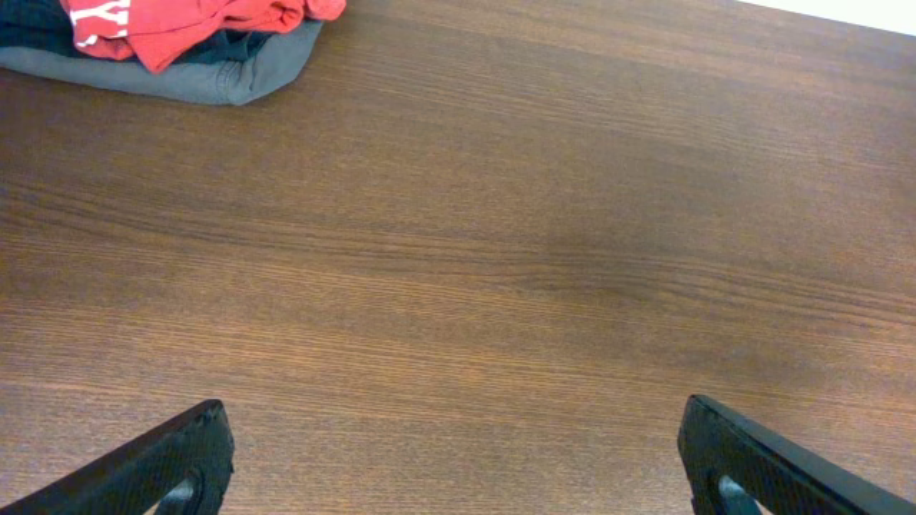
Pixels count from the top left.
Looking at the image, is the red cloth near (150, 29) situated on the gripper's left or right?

Left

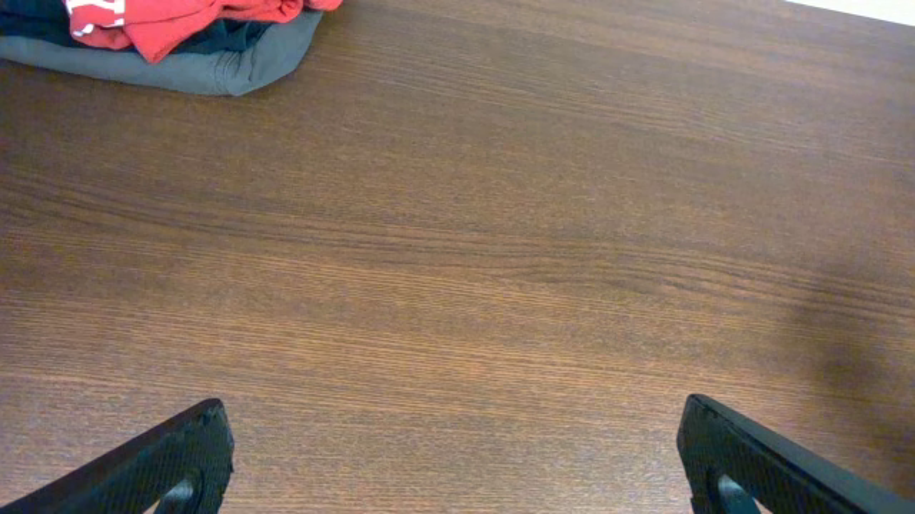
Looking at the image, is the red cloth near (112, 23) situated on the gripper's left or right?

Left

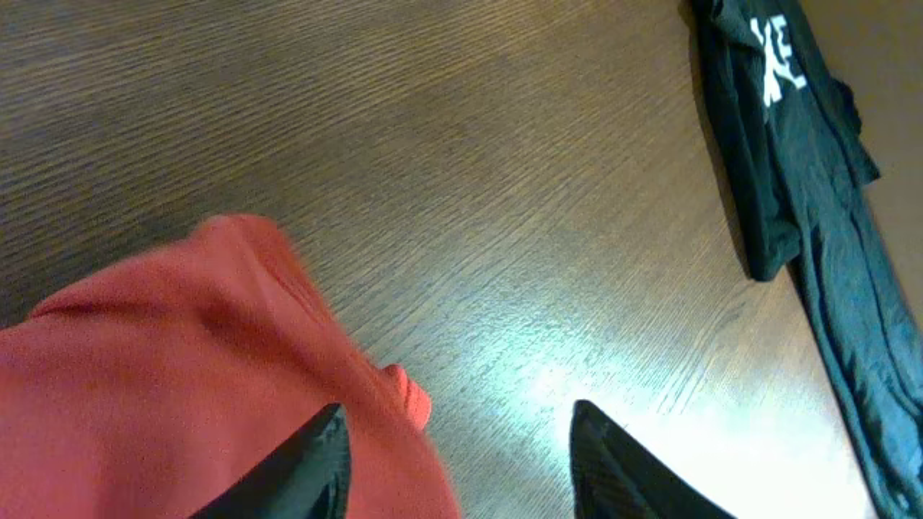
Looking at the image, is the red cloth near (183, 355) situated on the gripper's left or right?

Left

